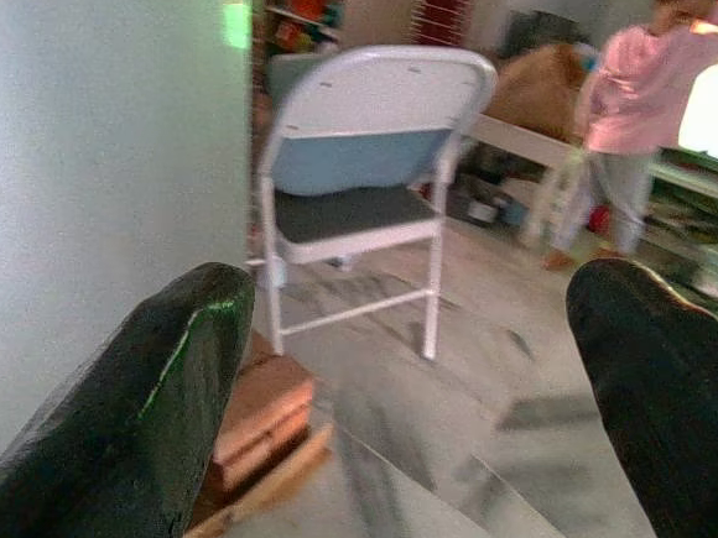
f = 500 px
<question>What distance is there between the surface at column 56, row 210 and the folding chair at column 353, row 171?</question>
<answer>23.7 inches.</answer>
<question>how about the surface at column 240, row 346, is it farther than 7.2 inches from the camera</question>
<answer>No.</answer>
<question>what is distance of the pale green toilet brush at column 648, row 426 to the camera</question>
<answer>Pale green toilet brush not visible.</answer>
